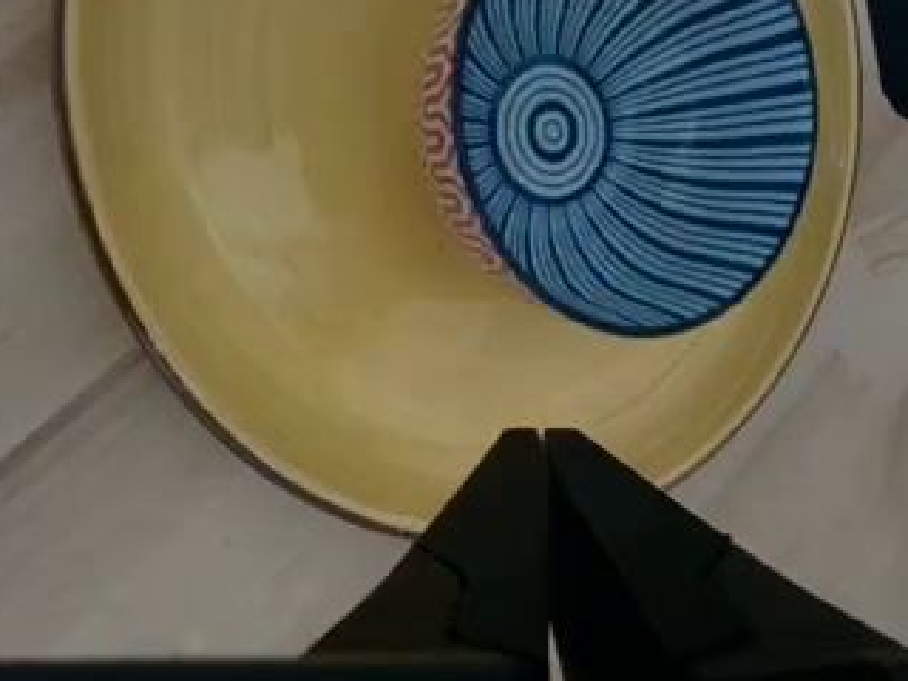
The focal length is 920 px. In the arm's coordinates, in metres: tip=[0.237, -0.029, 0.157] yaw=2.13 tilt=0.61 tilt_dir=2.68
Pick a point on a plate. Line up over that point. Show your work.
Plate: at (290, 231)
Where the gripper would land: (212, 375)
Offset right in the image ≈ 0.025 m
Offset up in the image ≈ 0.038 m
Image right, in the arm's axes = (cos(yaw), sin(yaw)) = (cos(2.13), sin(2.13)) = (-0.531, 0.848)
Image up, in the arm's axes = (-sin(yaw), cos(yaw)) = (-0.848, -0.531)
Move = offset right × image right + offset up × image up = 0.025 × (-0.531, 0.848) + 0.038 × (-0.848, -0.531) = (-0.045, 0.001) m
Goal = tip + move = (0.237, -0.029) + (-0.045, 0.001) = (0.192, -0.028) m
Distance to move = √((-0.045)² + 0.001²) = 0.045 m
Lined up before moving (within 0.02 m)? 0.045 ≥ 0.02, so no
